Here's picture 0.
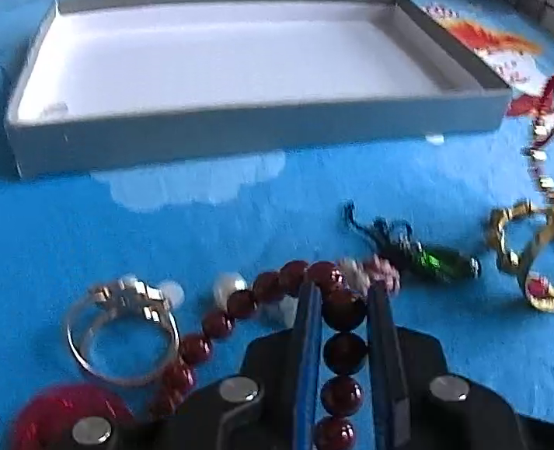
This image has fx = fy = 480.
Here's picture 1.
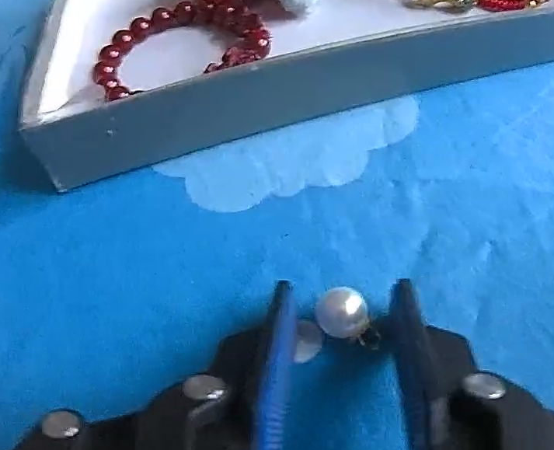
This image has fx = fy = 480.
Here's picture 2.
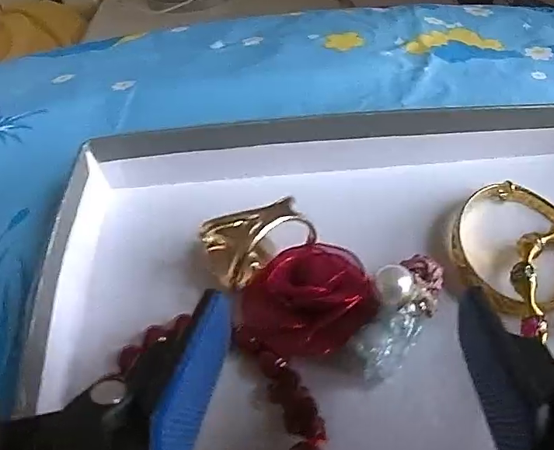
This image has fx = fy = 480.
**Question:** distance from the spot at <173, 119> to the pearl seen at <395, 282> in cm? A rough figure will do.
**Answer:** 15 cm.

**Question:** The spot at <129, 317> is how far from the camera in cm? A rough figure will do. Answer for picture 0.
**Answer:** 18 cm.

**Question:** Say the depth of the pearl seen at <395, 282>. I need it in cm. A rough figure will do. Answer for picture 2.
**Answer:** 15 cm.

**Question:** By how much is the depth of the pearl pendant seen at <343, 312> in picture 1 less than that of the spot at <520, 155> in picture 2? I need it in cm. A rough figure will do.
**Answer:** 8 cm.

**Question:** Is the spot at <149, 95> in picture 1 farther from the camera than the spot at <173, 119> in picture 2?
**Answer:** No.

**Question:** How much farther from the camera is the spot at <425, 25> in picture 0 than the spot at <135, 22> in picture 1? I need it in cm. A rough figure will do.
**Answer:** 14 cm.

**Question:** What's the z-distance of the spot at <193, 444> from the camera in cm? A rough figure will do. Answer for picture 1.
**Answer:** 7 cm.

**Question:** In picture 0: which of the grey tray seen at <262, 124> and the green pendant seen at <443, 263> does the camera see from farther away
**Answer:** The grey tray.

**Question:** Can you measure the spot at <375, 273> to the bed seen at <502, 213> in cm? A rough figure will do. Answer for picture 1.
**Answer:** 5 cm.

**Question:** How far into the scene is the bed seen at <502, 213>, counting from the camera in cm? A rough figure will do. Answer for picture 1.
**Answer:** 14 cm.

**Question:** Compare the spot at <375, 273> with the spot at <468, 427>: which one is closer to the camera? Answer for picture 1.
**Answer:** The spot at <468, 427>.

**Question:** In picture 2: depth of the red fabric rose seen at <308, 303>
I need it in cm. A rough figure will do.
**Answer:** 15 cm.

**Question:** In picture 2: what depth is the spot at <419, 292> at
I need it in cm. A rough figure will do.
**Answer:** 16 cm.

